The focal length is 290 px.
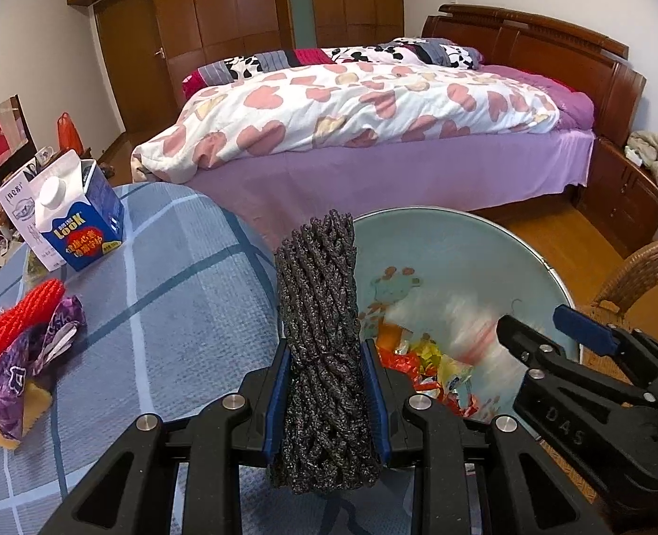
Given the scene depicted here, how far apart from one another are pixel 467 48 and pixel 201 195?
6.797 ft

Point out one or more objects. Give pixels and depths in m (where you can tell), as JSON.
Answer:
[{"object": "white box", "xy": [19, 206]}, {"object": "black foam net sleeve", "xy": [320, 324]}, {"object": "bed", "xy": [371, 122], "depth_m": 0.659}, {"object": "blue checked tablecloth", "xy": [173, 334], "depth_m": 0.163}, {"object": "blue milk carton", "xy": [74, 221]}, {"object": "light blue basin", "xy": [457, 248], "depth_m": 0.266}]

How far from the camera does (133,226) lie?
0.255 meters

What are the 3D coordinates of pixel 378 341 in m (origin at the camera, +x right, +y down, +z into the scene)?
(0.059, 0.087, 0.337)

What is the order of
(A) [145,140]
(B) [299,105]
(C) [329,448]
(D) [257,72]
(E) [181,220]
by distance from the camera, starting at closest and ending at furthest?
1. (C) [329,448]
2. (E) [181,220]
3. (B) [299,105]
4. (D) [257,72]
5. (A) [145,140]

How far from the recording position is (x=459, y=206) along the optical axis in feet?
3.090

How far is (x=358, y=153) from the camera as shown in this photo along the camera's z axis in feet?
2.328

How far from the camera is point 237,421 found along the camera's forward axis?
0.227ft

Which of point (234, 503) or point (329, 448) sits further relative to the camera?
point (329, 448)

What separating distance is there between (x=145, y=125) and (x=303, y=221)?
3.554 metres

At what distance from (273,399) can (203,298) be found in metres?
0.123

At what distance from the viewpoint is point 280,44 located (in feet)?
7.799

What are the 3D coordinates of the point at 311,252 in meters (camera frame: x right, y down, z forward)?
(-0.008, -0.007, 0.136)

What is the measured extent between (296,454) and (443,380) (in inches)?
10.11

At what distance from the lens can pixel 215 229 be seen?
0.748ft

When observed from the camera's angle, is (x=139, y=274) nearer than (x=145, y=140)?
Yes

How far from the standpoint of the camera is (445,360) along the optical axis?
1.009ft

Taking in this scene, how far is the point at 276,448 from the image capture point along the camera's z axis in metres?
0.067
